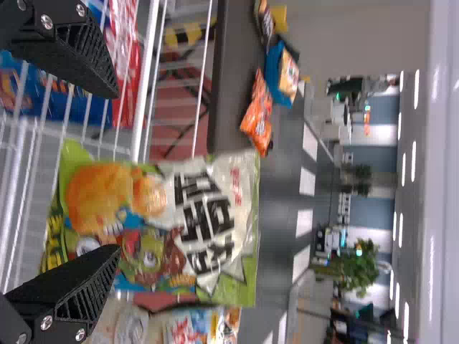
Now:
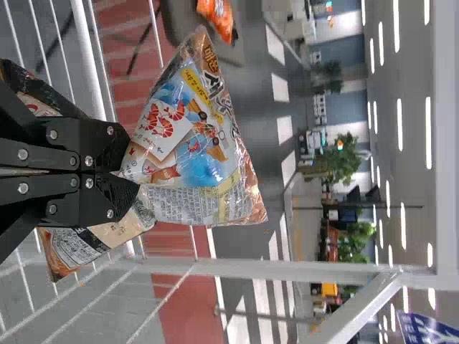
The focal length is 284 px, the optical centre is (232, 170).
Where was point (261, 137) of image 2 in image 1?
[279, 226]
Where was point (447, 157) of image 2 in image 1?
out of view
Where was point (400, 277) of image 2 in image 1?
out of view
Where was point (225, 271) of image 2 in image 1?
out of view
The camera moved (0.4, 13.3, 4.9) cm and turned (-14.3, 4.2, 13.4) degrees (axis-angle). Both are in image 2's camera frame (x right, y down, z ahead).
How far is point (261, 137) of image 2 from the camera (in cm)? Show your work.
Match in image 1: (279, 226)
Lens distortion: small
Without the rotation = (279, 226) rotated by (14.3, -4.2, -13.4) degrees = (261, 145)
Disparity in y = 145 − 137 = 8 px, too small to triangulate
Estimated depth ≈ 442.8 cm
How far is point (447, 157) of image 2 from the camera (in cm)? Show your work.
Match in image 1: out of view, so can't triangulate
Estimated depth ≈ 22.6 cm
